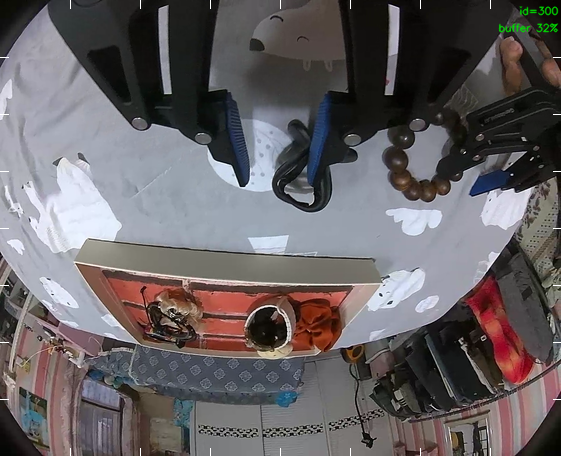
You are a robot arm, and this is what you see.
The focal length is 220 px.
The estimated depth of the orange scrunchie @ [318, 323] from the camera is 25.9 centimeters.
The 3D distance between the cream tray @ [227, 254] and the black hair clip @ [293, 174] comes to 10.1 centimeters.
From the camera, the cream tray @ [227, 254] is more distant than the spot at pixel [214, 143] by 11.5 centimeters.
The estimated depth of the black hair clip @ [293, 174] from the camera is 13.9 centimeters.
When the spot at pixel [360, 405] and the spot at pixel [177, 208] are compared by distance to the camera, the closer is the spot at pixel [177, 208].
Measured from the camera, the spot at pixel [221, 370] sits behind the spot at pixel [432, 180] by 105.4 centimeters.
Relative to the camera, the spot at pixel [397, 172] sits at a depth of 14.5 centimeters.
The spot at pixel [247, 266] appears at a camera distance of 19.1 centimeters.
